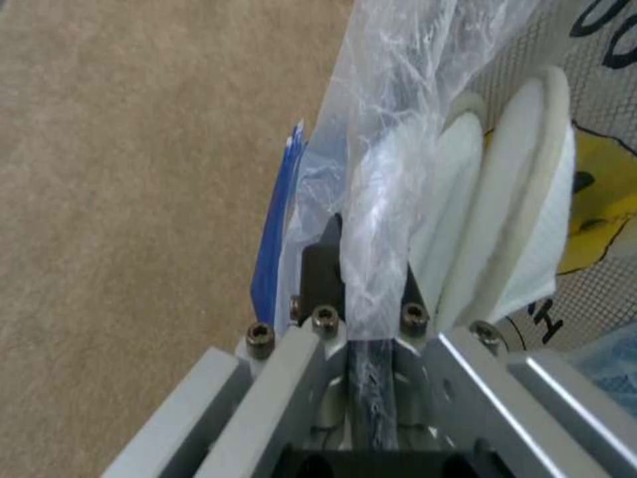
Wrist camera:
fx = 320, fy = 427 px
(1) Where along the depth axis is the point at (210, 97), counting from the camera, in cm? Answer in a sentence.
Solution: From where the picture was taken, the point at (210, 97) is about 49.6 cm away.
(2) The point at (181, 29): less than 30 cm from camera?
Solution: No
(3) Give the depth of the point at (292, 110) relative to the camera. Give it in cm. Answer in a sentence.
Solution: From where the picture was taken, the point at (292, 110) is about 51.8 cm away.
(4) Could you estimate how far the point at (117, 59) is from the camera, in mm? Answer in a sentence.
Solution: In this image, the depth of the point at (117, 59) is roughly 486 mm.
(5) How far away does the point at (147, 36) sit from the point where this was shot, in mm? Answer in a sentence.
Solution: Measured from the camera, the point at (147, 36) is 511 mm away.
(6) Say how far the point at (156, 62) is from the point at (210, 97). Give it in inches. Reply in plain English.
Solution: Straight-line distance, the point at (156, 62) to the point at (210, 97): 3.7 in.
